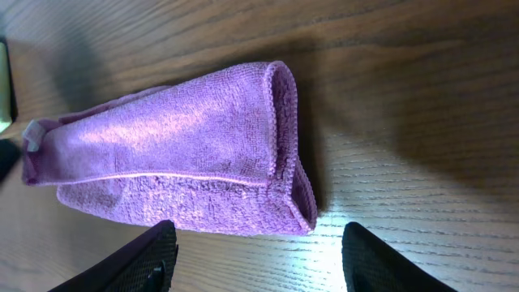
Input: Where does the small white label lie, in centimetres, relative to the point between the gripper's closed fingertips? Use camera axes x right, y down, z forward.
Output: (-22.2, -4.9, 16.6)
